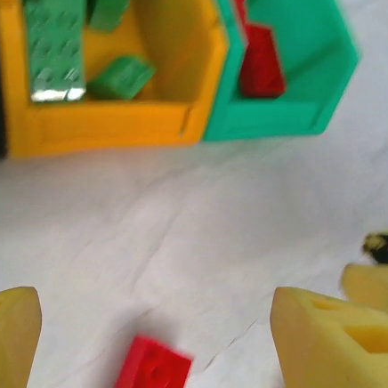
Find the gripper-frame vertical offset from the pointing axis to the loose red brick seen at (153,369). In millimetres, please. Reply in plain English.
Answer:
In the tool frame, the up-or-down offset from the tool line to the loose red brick seen at (153,369) is 106 millimetres down.
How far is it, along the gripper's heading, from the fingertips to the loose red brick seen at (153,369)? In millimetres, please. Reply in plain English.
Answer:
In the gripper's forward direction, the gap from the tips to the loose red brick seen at (153,369) measures 56 millimetres.
